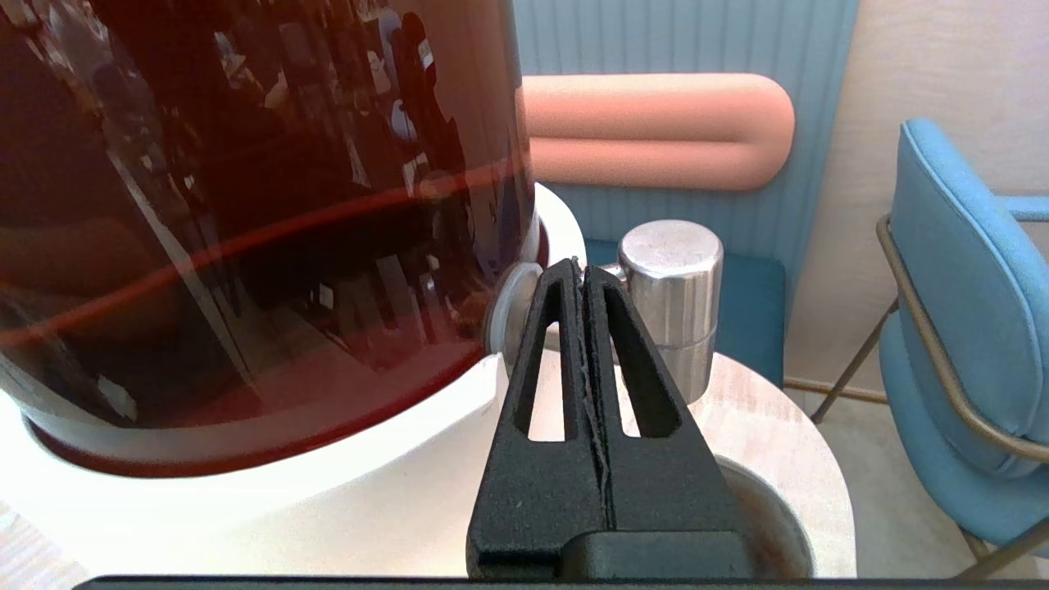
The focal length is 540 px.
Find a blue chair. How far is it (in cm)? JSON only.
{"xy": [967, 327], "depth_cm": 60.4}
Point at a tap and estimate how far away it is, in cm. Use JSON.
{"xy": [672, 302], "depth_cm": 11.9}
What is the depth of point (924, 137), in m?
0.696
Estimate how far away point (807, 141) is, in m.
0.981
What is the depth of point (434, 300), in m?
0.127
